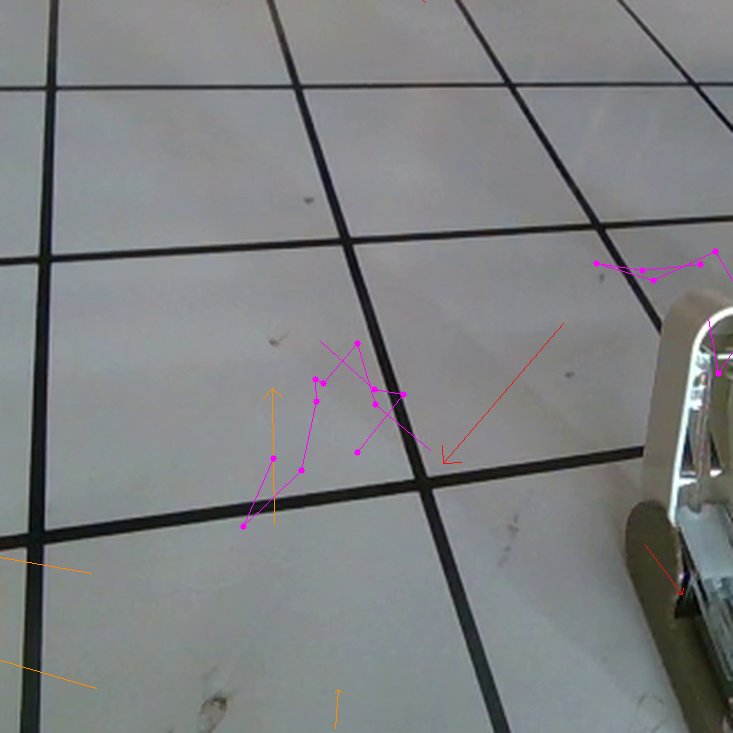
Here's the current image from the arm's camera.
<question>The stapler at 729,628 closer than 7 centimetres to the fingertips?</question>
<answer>nope</answer>
